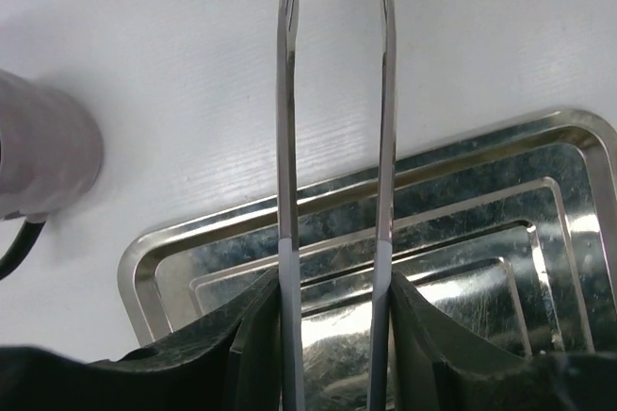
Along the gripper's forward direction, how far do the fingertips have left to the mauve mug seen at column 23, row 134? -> The mauve mug seen at column 23, row 134: 8.4 cm.
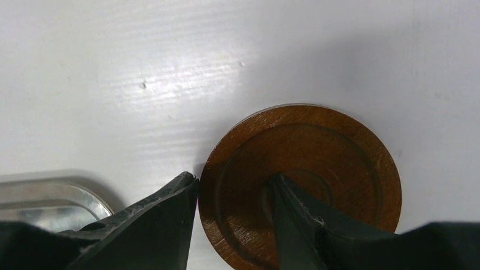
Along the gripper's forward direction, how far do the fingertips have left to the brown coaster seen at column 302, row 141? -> The brown coaster seen at column 302, row 141: 1.1 cm.
